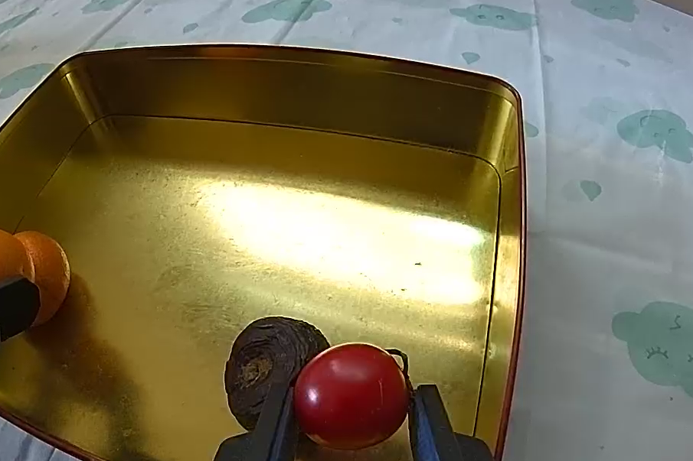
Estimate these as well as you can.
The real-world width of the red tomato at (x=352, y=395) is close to 27mm.
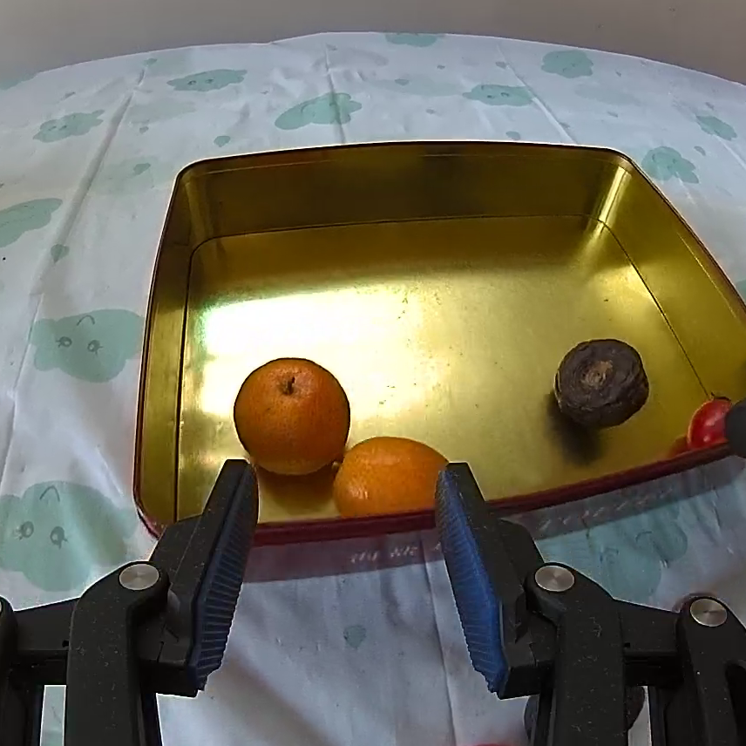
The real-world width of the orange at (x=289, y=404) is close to 40mm.
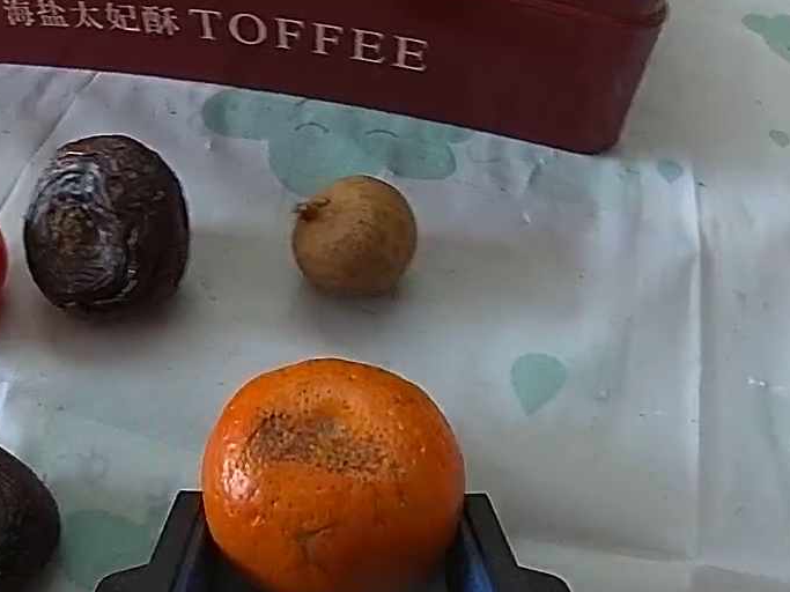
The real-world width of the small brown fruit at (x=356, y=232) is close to 24mm.
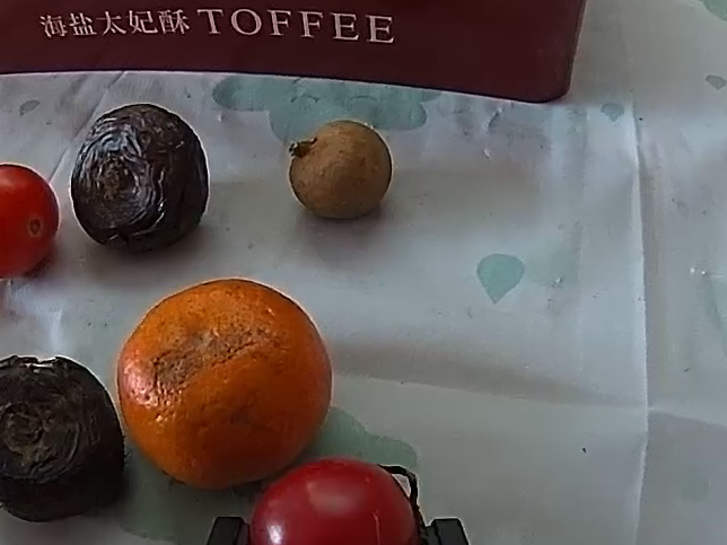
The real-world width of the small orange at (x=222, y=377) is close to 41mm.
